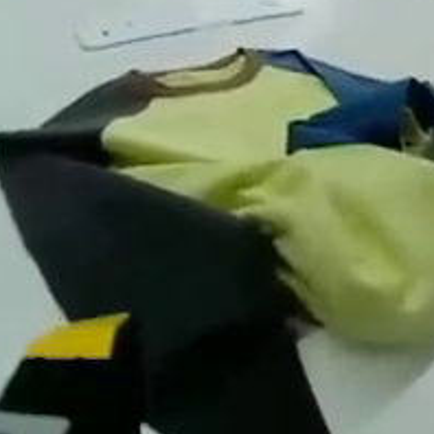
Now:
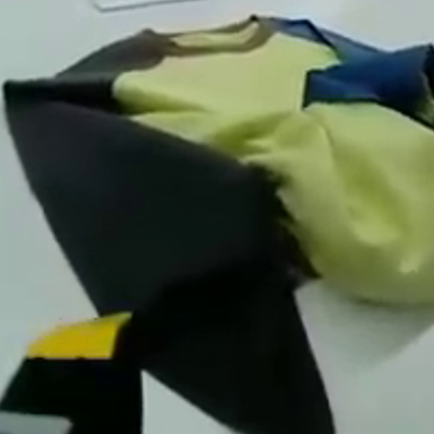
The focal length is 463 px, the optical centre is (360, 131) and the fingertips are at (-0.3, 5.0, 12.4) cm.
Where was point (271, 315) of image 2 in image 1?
[273, 368]
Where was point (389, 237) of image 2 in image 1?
[390, 278]
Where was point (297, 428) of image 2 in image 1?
out of view
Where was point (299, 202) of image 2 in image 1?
[297, 251]
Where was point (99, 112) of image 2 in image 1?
[88, 165]
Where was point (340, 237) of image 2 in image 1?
[341, 283]
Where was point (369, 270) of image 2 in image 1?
[370, 313]
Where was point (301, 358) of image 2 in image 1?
[306, 408]
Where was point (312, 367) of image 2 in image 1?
[317, 416]
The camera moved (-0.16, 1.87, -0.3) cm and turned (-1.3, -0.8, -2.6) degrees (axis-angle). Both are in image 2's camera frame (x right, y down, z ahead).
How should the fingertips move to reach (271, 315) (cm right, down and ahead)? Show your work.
Same point in image 1: (273, 368)
Lens distortion: too large to triangulate
Depth by eye ≈ 19.6 cm
Right of the camera ≈ -4.1 cm
Down from the camera ≈ 8.4 cm
Offset = (right, down, depth) - fingertips = (-4.1, 8.4, 19.6) - (-0.3, 5.0, 12.4) = (-3.8, 3.4, 7.2) cm
Between the fingers? no
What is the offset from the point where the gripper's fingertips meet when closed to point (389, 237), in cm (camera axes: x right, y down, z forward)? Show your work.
Same point in image 1: (390, 278)
Lens distortion: too large to triangulate
Depth by eye ≈ 21.1 cm
Right of the camera ≈ 1.3 cm
Down from the camera ≈ 5.0 cm
Offset = (right, down, depth) - fingertips = (1.3, 5.0, 21.1) - (-0.3, 5.0, 12.4) = (1.6, 0.0, 8.7) cm
Between the fingers? no
